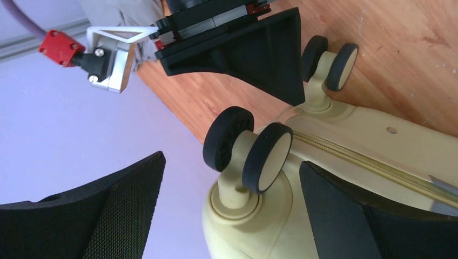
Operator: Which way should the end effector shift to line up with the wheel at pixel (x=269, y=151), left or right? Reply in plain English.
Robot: That's right.
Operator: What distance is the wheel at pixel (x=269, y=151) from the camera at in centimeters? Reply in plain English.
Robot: I'd estimate 16.4 centimeters.
